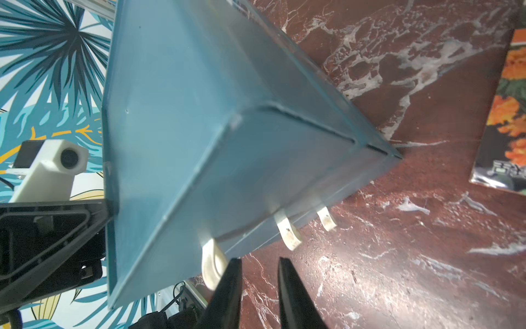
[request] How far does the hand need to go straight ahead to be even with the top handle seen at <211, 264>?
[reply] 0.6cm.
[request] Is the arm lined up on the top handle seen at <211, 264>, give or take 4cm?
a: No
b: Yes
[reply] b
